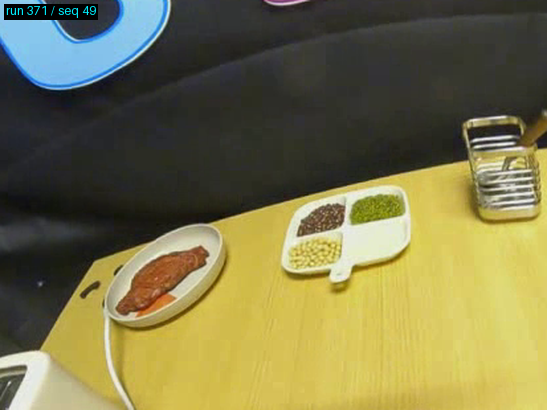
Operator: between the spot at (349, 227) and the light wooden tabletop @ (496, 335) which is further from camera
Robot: the spot at (349, 227)
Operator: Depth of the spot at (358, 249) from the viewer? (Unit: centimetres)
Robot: 47.6 centimeters
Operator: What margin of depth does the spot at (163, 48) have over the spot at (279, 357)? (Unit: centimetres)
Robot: 21.4 centimeters
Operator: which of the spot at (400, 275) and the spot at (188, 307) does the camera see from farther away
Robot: the spot at (188, 307)
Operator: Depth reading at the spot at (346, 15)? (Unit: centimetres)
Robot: 54.7 centimeters
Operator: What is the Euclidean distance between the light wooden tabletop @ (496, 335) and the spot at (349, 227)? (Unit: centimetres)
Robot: 24.1 centimeters
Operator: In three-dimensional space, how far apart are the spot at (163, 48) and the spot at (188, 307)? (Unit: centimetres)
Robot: 43.6 centimeters
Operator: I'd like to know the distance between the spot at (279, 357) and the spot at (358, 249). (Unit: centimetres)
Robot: 16.6 centimeters
